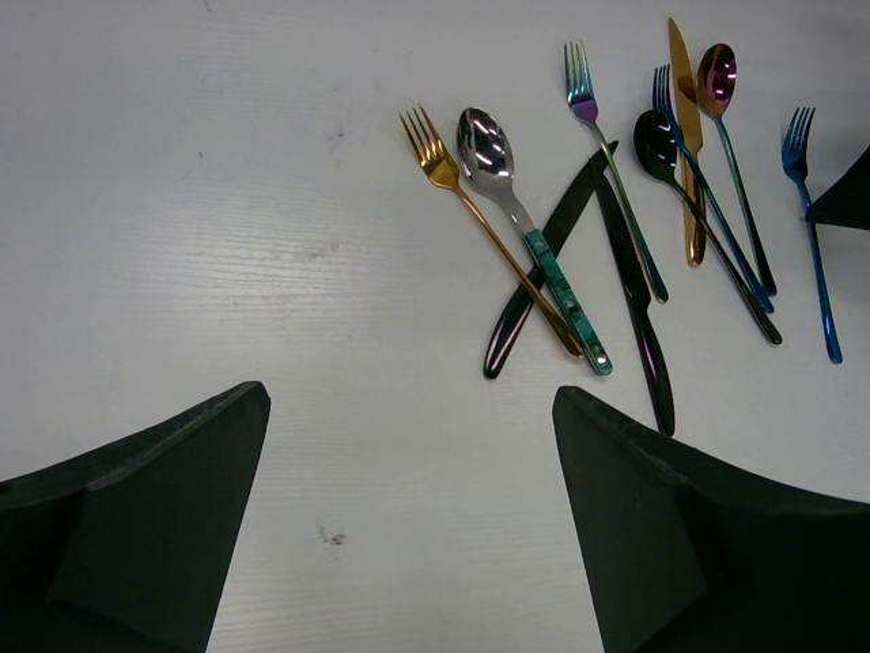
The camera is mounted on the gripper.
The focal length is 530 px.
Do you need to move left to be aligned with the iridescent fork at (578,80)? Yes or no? no
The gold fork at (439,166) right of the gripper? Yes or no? yes
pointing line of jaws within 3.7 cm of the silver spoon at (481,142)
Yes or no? no
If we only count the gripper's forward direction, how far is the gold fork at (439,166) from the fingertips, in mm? 252 mm forward.
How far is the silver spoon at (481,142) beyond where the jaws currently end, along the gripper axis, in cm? The silver spoon at (481,142) is 25.6 cm ahead.
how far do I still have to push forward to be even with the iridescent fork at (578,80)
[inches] 13.1 in along the approach axis.
